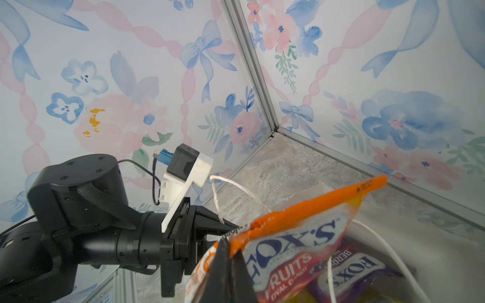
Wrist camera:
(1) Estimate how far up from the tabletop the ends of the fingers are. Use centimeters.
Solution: Approx. 38.1 cm
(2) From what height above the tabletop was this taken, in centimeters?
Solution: Approx. 47.3 cm
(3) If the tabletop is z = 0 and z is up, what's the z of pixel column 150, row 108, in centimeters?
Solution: Approx. 34.2 cm
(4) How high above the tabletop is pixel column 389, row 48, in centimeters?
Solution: Approx. 27.9 cm
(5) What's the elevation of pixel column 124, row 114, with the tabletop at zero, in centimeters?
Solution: Approx. 37.1 cm
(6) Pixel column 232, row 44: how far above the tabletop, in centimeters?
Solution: Approx. 33.5 cm
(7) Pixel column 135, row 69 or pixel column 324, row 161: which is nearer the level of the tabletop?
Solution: Pixel column 324, row 161
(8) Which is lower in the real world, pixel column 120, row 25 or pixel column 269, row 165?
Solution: Pixel column 269, row 165
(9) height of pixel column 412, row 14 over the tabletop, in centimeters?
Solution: Approx. 32.2 cm
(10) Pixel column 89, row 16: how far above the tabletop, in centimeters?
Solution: Approx. 54.3 cm
